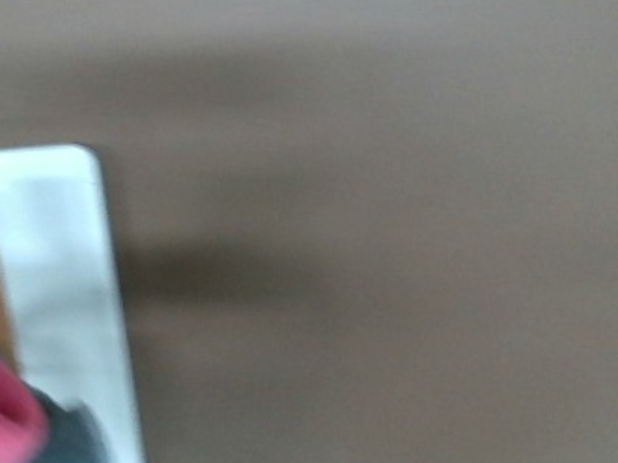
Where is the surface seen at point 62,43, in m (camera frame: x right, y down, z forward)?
(-0.116, -0.088, 0.328)

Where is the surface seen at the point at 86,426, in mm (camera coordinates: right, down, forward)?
(-86, 76, 273)

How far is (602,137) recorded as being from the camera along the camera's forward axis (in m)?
0.375

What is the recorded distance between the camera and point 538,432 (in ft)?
1.422

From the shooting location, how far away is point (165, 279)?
0.376 meters

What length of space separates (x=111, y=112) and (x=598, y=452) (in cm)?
33.8

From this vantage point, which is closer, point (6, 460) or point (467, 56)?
point (6, 460)

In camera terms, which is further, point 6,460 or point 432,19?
point 432,19

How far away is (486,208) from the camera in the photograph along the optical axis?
1.250 ft

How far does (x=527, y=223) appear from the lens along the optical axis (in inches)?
15.22

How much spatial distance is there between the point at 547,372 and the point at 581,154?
124mm

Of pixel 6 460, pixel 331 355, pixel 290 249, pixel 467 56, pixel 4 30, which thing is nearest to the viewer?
pixel 6 460

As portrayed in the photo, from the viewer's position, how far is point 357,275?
1.268 ft

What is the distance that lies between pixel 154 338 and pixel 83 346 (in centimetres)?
3.9

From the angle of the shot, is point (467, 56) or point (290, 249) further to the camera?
point (290, 249)

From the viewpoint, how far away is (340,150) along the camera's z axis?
1.188 feet

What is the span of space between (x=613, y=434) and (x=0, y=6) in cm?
40.4

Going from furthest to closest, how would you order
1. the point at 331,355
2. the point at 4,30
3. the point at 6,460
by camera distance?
the point at 331,355
the point at 4,30
the point at 6,460

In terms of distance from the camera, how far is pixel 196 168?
35.7 cm

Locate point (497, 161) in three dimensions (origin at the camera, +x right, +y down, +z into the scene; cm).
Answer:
(9.2, -3.5, 37.3)

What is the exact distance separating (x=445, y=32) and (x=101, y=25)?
0.527ft

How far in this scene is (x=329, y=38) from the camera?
1.124 ft

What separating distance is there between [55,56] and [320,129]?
132 mm
